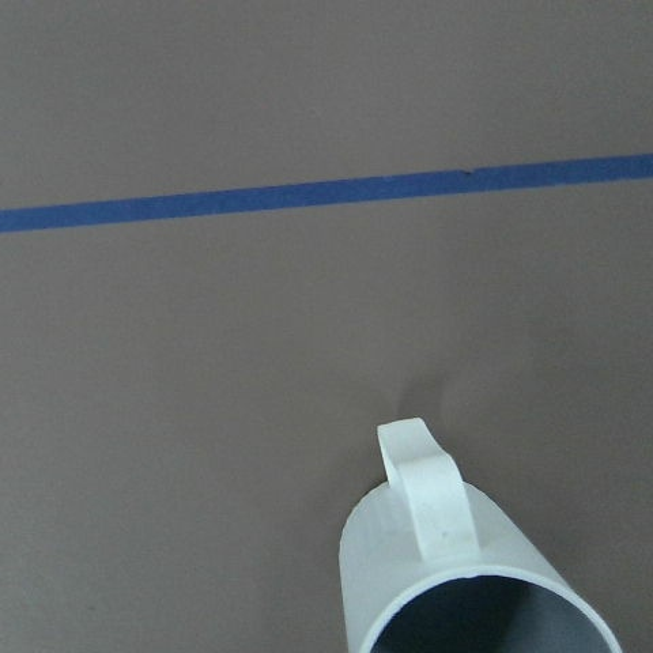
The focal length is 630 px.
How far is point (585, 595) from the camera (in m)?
0.28
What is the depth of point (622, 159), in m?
0.26
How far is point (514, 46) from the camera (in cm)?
25.9
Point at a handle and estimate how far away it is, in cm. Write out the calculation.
Pixel: (422, 472)
Edge pixels: (403, 498), (461, 477)
Apparent size = √((461 - 403)² + (498 - 477)²) = 62 px
Physical size ≈ 1.9 cm
Depth = focal length × physical size / apparent size = 630 × 1.9 / 62 = 19.3 cm
